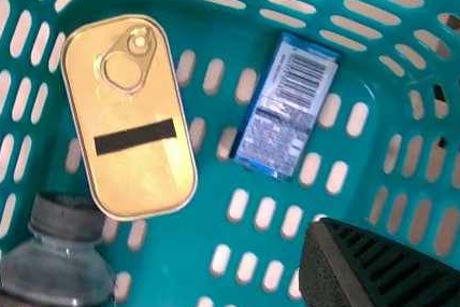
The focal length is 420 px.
depth reading for the gold tin (centimetres) = 21.3
bigger one among the gold tin and the barcoded pack at pixel (275, 130) = gold tin
the gold tin width estimate (centimetres) = 5.6
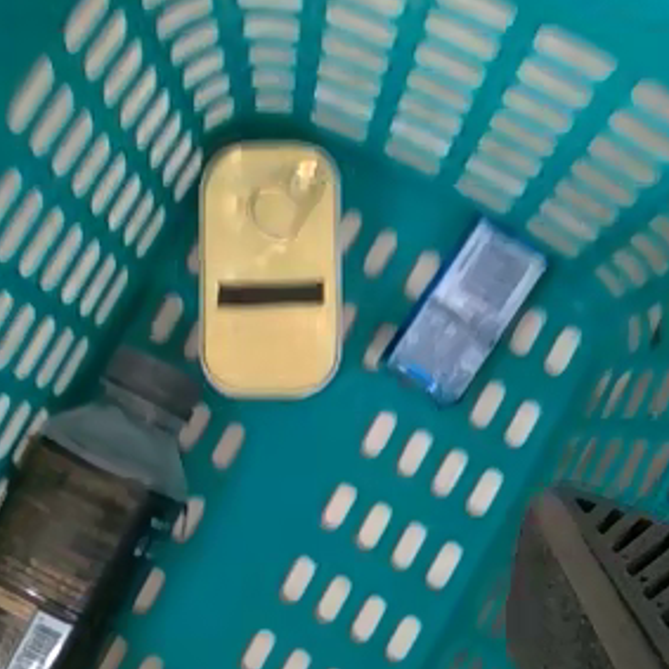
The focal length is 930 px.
depth reading for the small blue box (centimetres) = 39.2
the small blue box width estimate (centimetres) = 3.7
